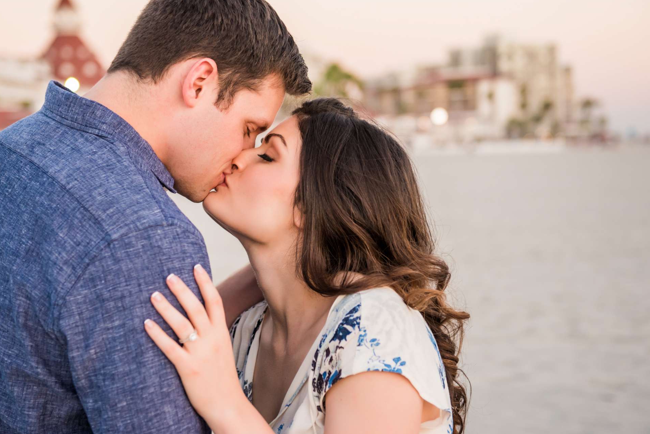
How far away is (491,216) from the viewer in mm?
17849

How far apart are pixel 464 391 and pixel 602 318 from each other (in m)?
7.03

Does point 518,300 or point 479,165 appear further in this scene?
point 479,165

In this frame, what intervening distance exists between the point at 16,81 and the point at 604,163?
197 ft

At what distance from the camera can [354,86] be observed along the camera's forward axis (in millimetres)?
73500

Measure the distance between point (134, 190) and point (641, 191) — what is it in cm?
2739

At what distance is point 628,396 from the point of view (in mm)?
6002

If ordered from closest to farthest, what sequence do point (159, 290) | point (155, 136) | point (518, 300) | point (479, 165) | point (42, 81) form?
point (159, 290), point (155, 136), point (518, 300), point (479, 165), point (42, 81)

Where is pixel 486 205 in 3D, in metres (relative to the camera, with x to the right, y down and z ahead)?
(4.59, -0.33, 20.45)

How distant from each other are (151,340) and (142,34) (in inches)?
29.5

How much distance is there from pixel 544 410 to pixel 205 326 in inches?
193

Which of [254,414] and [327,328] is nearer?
[254,414]

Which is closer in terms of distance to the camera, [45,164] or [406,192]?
[45,164]

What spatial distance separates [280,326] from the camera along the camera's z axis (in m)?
2.03

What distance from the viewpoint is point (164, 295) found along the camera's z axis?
1.22m

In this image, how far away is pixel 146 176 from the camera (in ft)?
4.42

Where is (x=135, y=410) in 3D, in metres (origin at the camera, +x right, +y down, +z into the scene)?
(-0.32, 0.32, 1.17)

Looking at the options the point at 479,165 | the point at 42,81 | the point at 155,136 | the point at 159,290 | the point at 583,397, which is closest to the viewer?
the point at 159,290

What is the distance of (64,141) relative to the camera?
133cm

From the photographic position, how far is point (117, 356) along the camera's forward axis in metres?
1.17

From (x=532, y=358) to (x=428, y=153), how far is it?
179ft

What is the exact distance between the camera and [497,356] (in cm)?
681

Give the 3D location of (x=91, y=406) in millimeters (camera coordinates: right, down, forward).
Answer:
(-398, 321, 1192)
